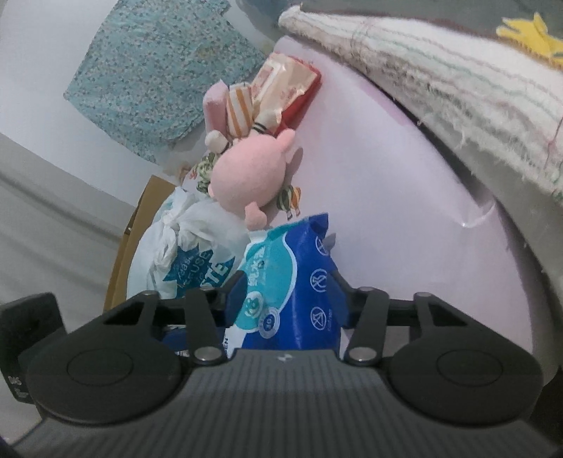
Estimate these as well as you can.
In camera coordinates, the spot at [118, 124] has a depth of 1597 mm.
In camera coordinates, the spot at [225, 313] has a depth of 95 mm.
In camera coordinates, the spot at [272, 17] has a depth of 1214 mm.
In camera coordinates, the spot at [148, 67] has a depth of 1411 mm.
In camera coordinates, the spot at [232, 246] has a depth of 283 mm.
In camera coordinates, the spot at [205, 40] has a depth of 1403 mm.
